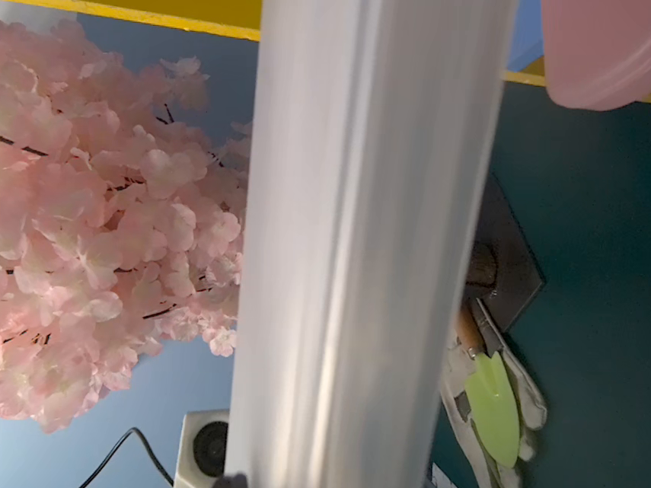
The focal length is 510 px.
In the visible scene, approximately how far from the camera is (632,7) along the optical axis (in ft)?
0.656

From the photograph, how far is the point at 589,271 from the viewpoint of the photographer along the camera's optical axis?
1.432 feet

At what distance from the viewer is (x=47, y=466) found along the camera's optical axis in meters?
0.640

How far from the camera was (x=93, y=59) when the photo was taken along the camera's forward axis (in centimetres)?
42.7

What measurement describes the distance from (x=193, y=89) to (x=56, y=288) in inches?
9.71

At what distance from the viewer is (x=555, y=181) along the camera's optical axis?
482 millimetres

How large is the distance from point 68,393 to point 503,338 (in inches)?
16.04

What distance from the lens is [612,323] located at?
1.338 ft

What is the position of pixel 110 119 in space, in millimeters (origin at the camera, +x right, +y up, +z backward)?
(-170, 93, -389)

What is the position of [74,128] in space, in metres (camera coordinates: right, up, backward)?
(-0.193, 0.084, -0.377)

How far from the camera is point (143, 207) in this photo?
0.388 meters

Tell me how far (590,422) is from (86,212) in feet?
1.357

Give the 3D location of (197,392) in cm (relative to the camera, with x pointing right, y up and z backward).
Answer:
(-17.2, -18.1, -68.0)

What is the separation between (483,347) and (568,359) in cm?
11.1

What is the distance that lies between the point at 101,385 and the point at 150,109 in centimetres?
21.9

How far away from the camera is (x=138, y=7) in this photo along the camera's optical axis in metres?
0.259

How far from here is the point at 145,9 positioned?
0.851ft

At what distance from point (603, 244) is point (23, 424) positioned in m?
0.668
